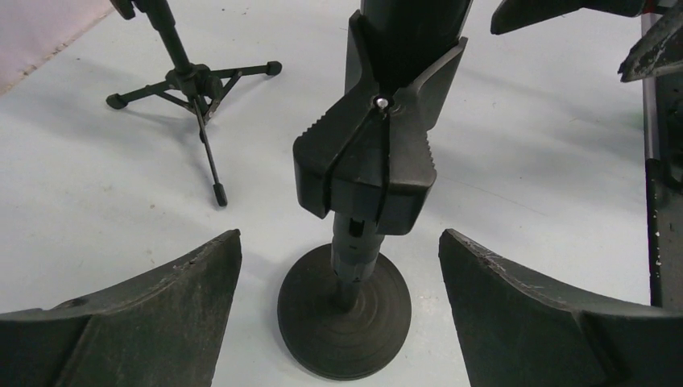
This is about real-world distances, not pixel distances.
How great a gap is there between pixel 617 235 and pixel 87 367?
16.37 inches

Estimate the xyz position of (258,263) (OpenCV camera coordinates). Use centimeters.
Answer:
(-7.6, 6.1, 30.7)

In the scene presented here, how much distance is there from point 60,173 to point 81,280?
124 mm

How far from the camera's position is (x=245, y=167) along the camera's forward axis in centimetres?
35.8

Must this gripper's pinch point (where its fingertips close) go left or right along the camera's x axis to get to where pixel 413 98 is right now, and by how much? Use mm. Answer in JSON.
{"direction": "right", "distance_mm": 22}

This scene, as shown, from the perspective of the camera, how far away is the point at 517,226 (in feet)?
1.103

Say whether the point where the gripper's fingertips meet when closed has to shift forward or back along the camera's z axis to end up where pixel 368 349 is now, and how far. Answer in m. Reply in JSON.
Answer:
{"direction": "forward", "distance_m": 0.113}

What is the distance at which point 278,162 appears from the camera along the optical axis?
0.363 meters

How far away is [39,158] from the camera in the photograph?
1.159 ft

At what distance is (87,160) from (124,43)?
18.9cm

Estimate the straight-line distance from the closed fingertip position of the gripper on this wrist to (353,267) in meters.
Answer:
0.031

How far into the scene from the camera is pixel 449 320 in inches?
11.38

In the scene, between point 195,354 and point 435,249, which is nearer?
point 195,354

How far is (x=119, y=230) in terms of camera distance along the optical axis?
31.7cm

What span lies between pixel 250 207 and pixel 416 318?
182 millimetres

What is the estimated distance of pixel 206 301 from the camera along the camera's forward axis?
111 millimetres

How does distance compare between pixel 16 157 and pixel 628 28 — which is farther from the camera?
pixel 628 28

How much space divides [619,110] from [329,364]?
449 millimetres

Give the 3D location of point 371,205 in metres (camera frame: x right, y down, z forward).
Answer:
(0.008, 0.003, 0.095)

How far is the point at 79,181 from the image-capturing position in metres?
0.342

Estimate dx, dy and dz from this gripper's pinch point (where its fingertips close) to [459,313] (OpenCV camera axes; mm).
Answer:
(43, 24, -26)

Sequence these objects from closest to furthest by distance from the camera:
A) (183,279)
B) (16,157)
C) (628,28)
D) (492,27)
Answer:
(183,279), (492,27), (16,157), (628,28)

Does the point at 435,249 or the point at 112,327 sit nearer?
the point at 112,327

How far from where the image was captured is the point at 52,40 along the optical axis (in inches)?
17.67

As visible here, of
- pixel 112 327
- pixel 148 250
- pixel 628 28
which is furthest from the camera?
pixel 628 28

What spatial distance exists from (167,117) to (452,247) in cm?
36.7

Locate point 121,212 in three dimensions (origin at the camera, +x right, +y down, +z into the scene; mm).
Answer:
(-211, 18, 326)
